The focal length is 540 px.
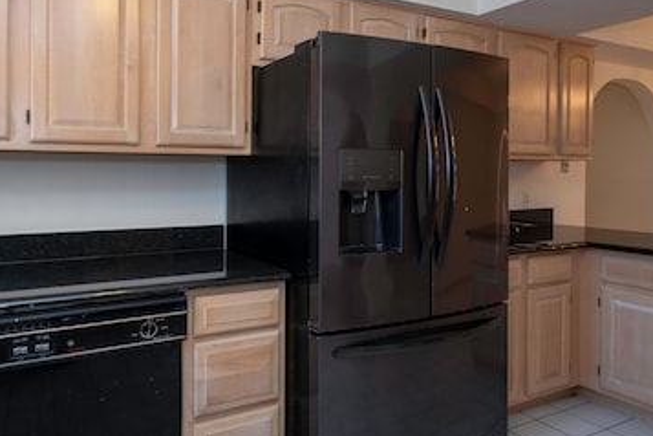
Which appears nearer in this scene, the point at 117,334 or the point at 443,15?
the point at 117,334

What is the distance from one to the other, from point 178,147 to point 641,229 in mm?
4128

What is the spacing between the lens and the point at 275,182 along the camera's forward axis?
214cm

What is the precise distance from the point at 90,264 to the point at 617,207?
14.6 ft

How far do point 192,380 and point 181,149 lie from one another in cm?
88

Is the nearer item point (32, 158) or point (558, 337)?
point (32, 158)

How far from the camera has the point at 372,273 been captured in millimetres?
1969

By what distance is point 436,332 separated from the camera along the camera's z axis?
85.0 inches

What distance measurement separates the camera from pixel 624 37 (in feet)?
11.2

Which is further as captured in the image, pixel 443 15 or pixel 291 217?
pixel 443 15

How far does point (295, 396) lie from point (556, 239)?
1.99m

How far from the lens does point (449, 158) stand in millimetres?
2063

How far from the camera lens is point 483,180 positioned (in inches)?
87.1

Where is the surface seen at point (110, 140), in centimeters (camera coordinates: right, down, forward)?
(-80, -29, 195)

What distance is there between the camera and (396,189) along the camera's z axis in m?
2.00

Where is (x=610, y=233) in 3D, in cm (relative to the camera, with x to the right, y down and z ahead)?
(174, 10, 349)

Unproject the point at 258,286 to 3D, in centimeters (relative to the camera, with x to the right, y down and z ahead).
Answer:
(-26, 26, 202)

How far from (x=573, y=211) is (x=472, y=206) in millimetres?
2036

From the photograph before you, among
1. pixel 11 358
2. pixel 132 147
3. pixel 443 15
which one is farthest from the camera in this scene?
pixel 443 15

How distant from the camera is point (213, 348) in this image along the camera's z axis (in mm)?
1928

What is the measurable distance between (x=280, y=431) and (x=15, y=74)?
1.62 metres

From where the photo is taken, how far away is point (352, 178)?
1.91m

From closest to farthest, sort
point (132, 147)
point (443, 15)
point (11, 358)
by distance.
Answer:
1. point (11, 358)
2. point (132, 147)
3. point (443, 15)
